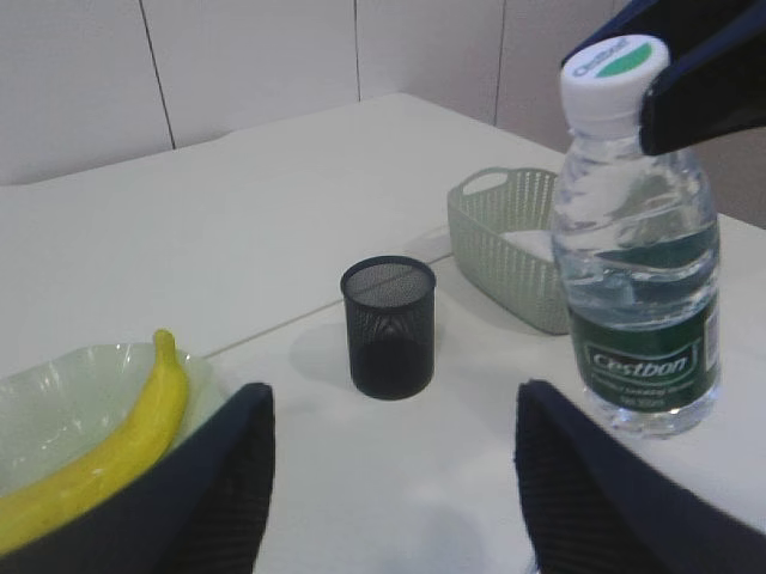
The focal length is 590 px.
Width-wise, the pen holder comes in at 0.08 m.
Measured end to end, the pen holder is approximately 0.13 m.
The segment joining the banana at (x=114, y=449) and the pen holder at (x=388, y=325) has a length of 0.23 m.
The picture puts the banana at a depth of 0.45 m.
